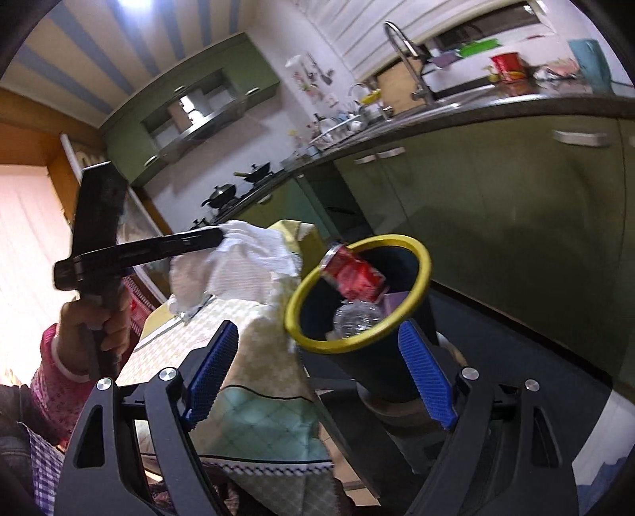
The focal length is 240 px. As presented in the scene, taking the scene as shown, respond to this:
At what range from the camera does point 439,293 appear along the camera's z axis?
1080 millimetres

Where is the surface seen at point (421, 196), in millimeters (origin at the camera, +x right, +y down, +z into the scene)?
(361, -219, 754)

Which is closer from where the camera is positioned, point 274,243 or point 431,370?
point 431,370

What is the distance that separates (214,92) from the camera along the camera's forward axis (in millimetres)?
2039

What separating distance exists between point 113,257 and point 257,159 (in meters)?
2.492

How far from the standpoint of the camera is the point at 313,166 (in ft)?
4.781

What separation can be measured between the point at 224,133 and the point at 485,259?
2511 mm

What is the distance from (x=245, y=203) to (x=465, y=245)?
1.690m

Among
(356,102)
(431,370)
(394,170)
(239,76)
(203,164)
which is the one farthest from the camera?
(203,164)

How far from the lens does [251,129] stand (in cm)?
225.5

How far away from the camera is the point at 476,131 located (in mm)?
393

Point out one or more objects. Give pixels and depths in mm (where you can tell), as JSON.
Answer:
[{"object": "red can", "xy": [353, 278], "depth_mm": 387}, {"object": "bin", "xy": [421, 286], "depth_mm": 267}, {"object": "clear plastic bottle", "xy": [357, 318]}]

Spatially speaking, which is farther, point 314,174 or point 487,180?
point 314,174

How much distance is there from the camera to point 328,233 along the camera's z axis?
7.149 ft

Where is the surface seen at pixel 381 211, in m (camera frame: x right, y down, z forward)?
(0.312, -0.231, 1.093)

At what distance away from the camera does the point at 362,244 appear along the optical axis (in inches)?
17.06

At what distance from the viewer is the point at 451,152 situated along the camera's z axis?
1.678ft

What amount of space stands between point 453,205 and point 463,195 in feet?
0.210
